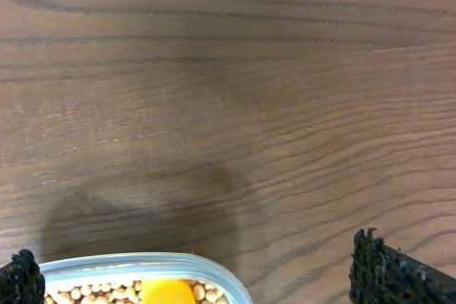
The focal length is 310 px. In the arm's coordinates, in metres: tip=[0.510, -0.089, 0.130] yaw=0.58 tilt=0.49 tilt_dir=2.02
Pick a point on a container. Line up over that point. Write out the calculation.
Container: at (140, 266)
Spot straight below the gripper: (175, 221)
Error right in the image: about -0.020 m
Error up in the image: about -0.014 m
Image right, in the arm's axes = (cos(yaw), sin(yaw)) = (cos(0.58), sin(0.58)) = (0.836, 0.548)
Image up, in the arm's axes = (-sin(yaw), cos(yaw)) = (-0.548, 0.836)
Move = error right * image right + error up * image up = -0.020 * (0.836, 0.548) + (-0.014) * (-0.548, 0.836) = (-0.009, -0.023) m
Target = tip + move = (0.510, -0.089) + (-0.009, -0.023) = (0.501, -0.112) m
Distance to move = sqrt((-0.009)^2 + (-0.023)^2) = 0.025 m
Lined up before the move (within 0.02 m)? 0.025 >= 0.02, so no
